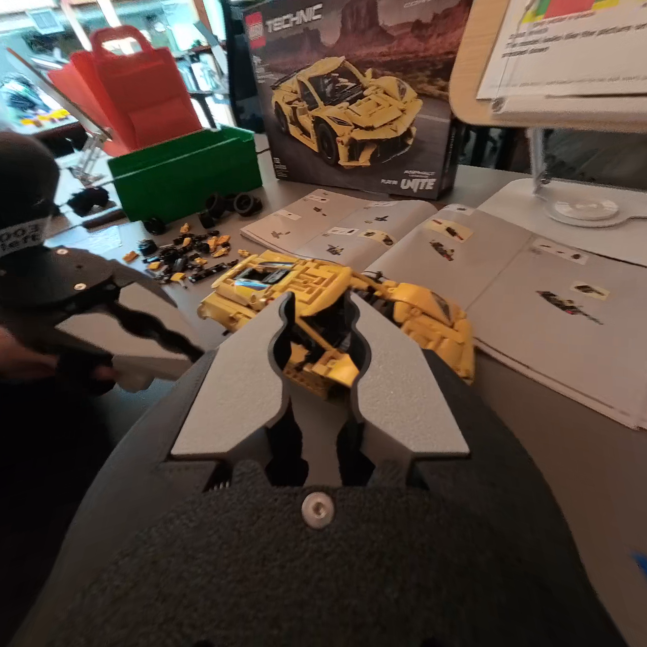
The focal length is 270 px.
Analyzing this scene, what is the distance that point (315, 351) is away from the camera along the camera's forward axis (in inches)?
8.41

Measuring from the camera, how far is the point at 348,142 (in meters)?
0.468

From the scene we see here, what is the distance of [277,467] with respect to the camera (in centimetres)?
20.2

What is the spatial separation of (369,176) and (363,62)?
0.148 meters

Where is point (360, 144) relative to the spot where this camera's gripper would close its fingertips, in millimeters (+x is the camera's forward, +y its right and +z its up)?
(306, 63, 287)

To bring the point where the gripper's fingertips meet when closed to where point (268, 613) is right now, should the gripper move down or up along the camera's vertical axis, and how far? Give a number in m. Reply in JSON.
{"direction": "down", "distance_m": 0.057}

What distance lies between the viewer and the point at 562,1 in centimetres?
23.9

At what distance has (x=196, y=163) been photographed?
52.0 centimetres

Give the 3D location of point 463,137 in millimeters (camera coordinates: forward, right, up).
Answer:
(412, 212, 282)

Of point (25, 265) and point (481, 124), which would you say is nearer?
point (25, 265)

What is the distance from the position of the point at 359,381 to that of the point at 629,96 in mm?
345

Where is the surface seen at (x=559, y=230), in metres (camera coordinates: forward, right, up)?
(0.332, 0.289, 0.113)

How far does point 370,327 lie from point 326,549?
0.238 ft

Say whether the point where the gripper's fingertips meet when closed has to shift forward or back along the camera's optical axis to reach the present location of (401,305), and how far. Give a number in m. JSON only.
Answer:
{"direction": "forward", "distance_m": 0.080}

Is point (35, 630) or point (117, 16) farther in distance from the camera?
point (117, 16)

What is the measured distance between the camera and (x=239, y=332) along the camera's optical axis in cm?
10.2

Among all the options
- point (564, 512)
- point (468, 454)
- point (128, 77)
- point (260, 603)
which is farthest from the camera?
point (128, 77)

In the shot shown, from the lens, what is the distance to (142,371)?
0.187 meters

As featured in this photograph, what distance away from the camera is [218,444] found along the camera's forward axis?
6.5cm

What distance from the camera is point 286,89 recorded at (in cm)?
48.5

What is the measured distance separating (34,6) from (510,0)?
21.369 ft

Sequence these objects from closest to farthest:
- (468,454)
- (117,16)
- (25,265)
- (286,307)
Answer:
1. (468,454)
2. (286,307)
3. (25,265)
4. (117,16)

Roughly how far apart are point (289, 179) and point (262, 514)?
0.667 meters

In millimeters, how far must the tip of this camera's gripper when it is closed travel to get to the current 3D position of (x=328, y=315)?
95

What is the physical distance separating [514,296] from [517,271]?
40 millimetres

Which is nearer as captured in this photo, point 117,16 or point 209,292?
point 209,292

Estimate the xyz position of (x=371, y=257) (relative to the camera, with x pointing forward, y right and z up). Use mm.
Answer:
(337, 60, 81)
